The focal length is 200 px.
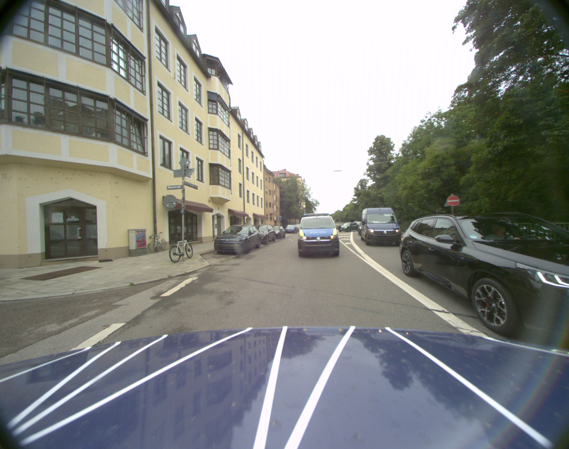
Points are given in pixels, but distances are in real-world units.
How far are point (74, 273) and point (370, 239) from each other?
541 inches

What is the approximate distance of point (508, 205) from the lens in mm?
14114

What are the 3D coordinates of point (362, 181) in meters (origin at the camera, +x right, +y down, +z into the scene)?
(26.12, -15.19, 67.73)

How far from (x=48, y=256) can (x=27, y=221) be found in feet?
4.87

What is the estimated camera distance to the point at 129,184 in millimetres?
9786

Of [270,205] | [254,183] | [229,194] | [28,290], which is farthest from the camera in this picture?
[270,205]

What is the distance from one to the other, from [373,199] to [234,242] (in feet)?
146

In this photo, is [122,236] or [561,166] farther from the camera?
[561,166]

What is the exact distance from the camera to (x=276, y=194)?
53.9m

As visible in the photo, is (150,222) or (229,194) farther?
(229,194)

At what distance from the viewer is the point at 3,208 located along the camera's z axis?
726cm

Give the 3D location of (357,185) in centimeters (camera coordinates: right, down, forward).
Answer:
(2467, -1416, 6885)

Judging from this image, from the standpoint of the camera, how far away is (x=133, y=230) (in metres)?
9.93

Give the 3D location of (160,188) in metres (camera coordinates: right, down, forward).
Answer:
(-7.35, -2.25, 11.76)

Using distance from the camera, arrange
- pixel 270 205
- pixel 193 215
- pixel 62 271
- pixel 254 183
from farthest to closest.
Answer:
pixel 270 205
pixel 254 183
pixel 193 215
pixel 62 271

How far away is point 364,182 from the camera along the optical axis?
6896 cm

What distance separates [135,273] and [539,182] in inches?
887

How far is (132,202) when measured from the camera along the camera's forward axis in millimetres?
9923

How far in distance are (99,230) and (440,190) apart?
28.4 metres

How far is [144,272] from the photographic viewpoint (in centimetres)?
746

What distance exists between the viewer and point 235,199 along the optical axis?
23.9 meters

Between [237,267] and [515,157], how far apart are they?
45.3ft
